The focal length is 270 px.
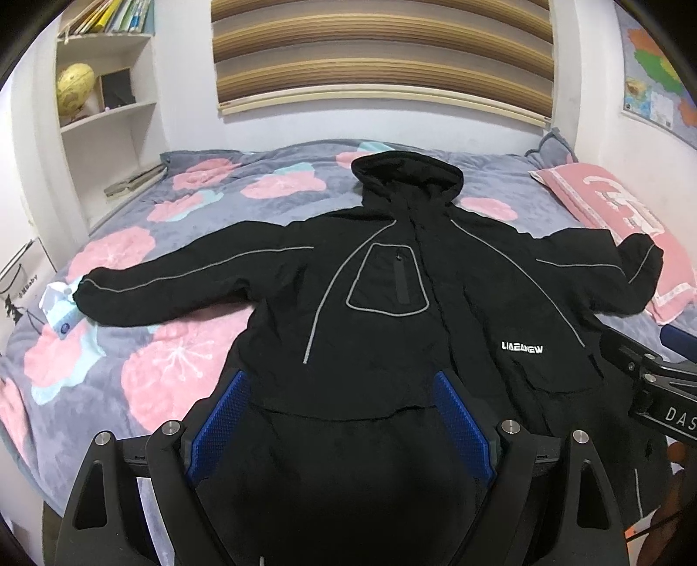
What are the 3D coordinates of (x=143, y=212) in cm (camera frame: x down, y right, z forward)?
(-27.0, -64.3, 66.2)

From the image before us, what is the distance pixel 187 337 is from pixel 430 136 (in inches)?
42.05

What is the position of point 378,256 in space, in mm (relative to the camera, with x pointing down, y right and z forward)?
(-66, 56, 433)

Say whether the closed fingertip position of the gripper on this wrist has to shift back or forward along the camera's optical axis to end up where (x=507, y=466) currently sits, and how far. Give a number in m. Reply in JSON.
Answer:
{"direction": "back", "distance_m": 0.079}

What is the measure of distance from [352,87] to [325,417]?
40.79 inches

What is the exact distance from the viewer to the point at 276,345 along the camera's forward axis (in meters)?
0.288

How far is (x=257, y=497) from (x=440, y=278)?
364mm

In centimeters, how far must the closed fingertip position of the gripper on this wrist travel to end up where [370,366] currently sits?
15.2

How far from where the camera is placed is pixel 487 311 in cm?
32.9

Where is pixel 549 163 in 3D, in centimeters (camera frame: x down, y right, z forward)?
(-54.2, 83.3, 75.4)

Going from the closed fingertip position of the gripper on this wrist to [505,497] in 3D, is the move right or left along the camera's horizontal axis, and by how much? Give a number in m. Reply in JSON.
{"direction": "right", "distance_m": 0.039}

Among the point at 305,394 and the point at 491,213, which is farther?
the point at 491,213

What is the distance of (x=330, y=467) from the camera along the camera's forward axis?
0.192 m

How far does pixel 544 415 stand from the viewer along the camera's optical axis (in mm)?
197

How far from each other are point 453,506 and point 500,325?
0.757 feet

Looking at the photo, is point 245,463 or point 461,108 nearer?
point 245,463

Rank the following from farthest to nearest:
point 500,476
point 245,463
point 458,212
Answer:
point 458,212 → point 245,463 → point 500,476

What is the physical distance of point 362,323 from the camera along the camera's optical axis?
0.321 metres

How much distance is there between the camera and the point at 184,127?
2.809ft

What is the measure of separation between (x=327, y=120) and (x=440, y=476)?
1.102 m

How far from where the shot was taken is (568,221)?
57.2 cm

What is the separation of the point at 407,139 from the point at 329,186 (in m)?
0.490

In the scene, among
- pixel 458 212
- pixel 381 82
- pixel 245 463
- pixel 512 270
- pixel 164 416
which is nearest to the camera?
pixel 245 463

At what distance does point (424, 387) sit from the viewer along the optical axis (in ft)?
0.814

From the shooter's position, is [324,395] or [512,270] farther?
[512,270]

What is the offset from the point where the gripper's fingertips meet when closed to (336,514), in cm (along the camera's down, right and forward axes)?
(13.5, -0.6, 2.8)

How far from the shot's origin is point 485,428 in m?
0.069
